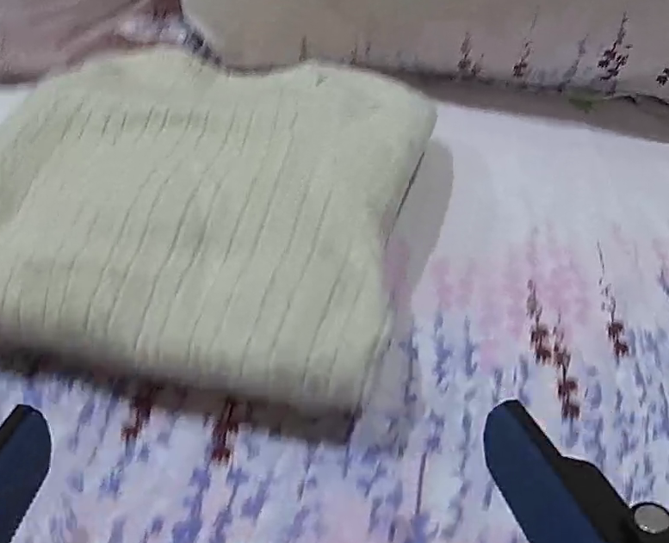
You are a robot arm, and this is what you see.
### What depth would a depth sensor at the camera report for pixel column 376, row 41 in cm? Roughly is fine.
34

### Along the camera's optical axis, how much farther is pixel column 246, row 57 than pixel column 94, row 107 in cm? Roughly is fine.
12

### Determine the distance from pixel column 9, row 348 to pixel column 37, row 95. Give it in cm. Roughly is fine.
14

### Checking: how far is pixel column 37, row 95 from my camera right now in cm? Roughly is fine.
25

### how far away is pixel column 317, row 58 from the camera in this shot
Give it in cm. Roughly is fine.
36

